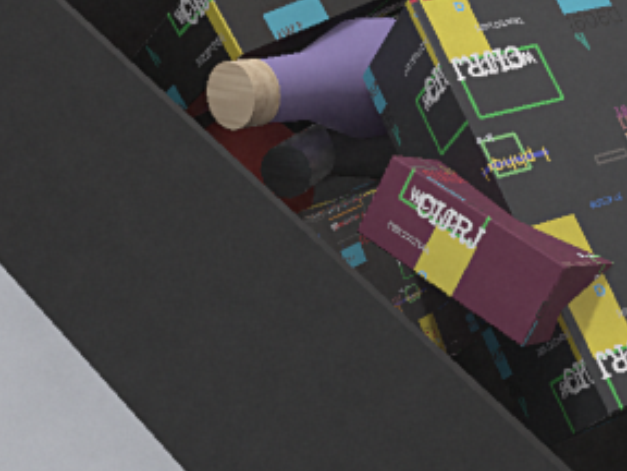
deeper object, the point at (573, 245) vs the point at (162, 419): The point at (162, 419).
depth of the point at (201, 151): 0.449 meters.
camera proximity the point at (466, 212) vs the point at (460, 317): The point at (466, 212).
